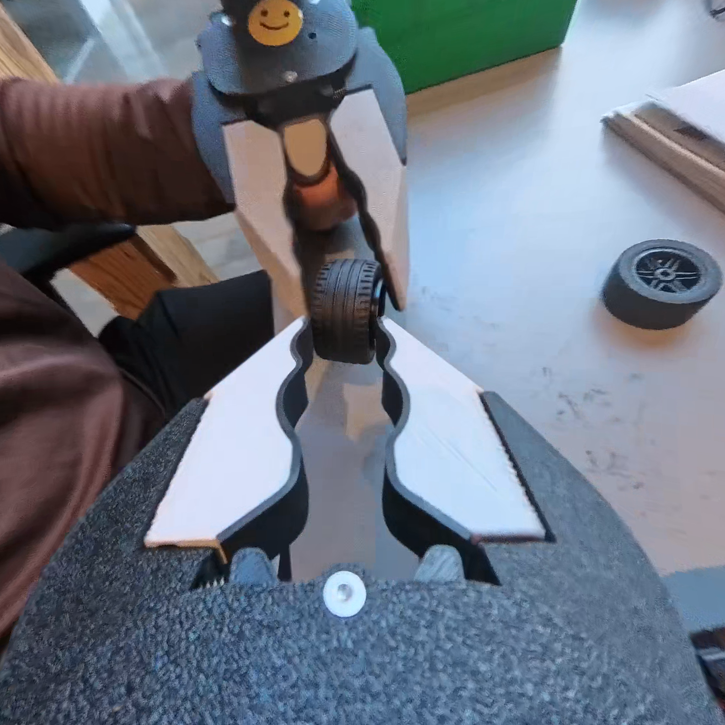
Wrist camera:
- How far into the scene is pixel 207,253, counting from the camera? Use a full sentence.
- Pixel 207,253 has a depth from the camera of 137.3 cm.
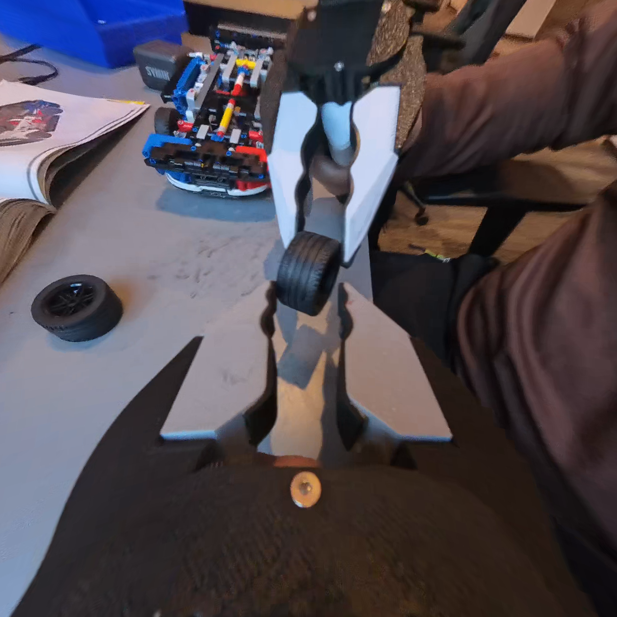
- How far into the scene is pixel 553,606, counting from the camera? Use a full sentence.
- Pixel 553,606 has a depth from the camera of 3.8 cm.
